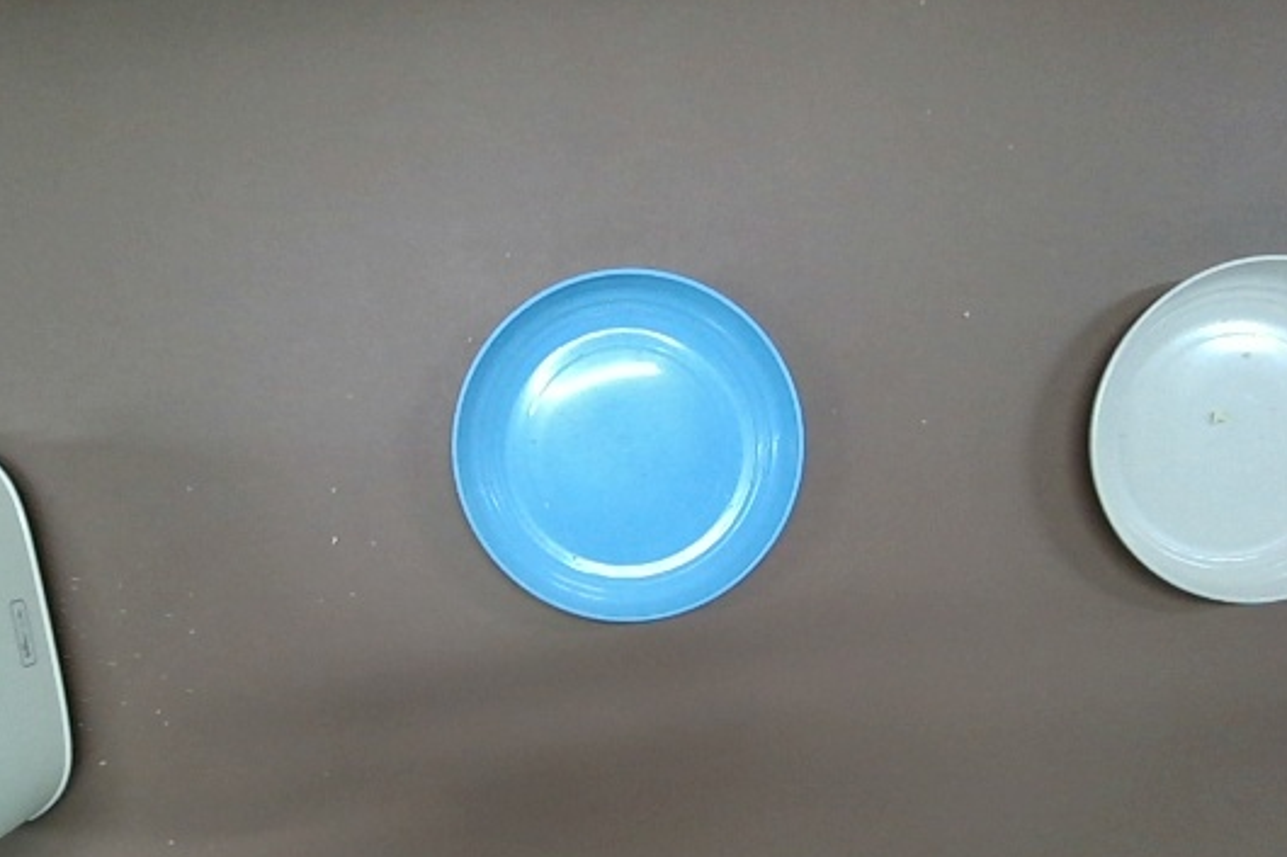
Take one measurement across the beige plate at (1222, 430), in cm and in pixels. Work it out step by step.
Real span ~ 18.5 cm
Edges: (1202, 273), (1202, 596)
Span in pixels = 596 - 273 = 323 px
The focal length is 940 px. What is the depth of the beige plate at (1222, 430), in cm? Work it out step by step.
Depth = focal length * real span / span in pixels = 940 * 18.5 / 323 = 53.8 cm
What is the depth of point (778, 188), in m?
0.540
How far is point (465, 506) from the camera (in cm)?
53.2
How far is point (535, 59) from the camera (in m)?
0.532
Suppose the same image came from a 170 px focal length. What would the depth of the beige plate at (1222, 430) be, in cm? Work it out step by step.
Depth = focal length * real span / span in pixels = 170 * 18.5 / 323 = 9.7 cm
